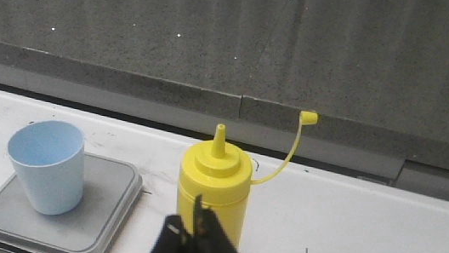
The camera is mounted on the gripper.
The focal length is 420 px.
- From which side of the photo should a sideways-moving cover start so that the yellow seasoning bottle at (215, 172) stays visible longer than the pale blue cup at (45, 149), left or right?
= left
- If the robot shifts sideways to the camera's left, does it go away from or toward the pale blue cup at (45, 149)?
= toward
